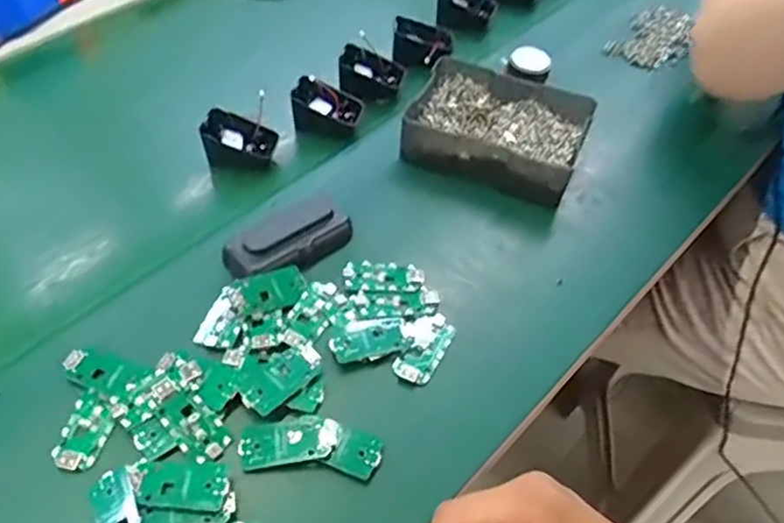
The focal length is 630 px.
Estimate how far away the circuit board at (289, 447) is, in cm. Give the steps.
Endpoints: (236, 450), (341, 433)
Physical span ≈ 7.2 cm
Apparent span = √((341 - 236)² + (450 - 433)²) = 106 px
Depth = focal length · physical span / apparent span = 630 · 7.2 / 106 = 42.8 cm
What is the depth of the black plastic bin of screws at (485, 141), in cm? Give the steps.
Endpoints: (408, 107), (576, 161)
Physical span ≈ 16.8 cm
Apparent span = √((576 - 408)² + (161 - 107)²) = 176 px
Depth = focal length · physical span / apparent span = 630 · 16.8 / 176 = 60.1 cm
